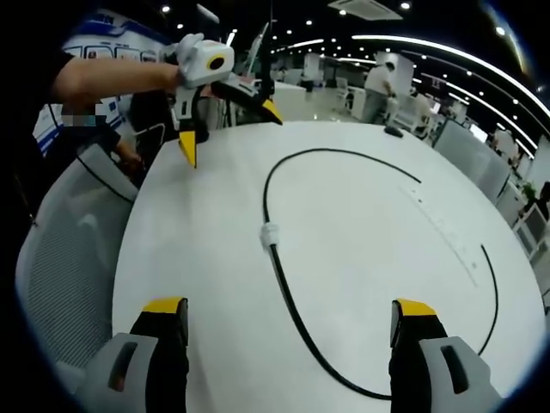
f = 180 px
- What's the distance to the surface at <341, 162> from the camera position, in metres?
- 0.422m.
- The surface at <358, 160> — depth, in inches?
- The depth is 17.2in.
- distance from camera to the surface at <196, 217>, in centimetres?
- Roughly 27.1cm from the viewpoint.
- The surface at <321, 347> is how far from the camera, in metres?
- I'd estimate 0.148m.
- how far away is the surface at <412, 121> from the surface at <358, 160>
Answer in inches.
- Just about 119.1in.
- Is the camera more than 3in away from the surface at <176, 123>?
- yep
